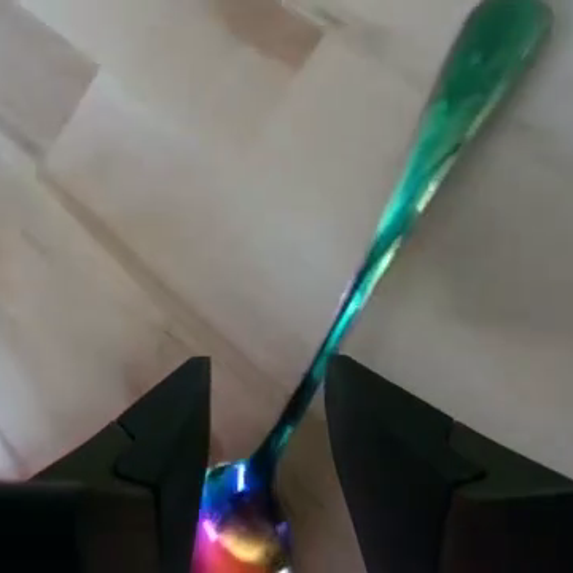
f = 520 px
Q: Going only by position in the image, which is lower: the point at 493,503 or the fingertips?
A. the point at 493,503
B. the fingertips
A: A
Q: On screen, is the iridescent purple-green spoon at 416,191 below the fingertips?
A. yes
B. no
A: B
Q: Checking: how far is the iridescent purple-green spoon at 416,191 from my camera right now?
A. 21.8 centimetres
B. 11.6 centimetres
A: B
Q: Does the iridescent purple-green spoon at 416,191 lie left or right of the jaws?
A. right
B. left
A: A
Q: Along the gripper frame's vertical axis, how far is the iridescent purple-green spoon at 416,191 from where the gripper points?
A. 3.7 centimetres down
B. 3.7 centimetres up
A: B
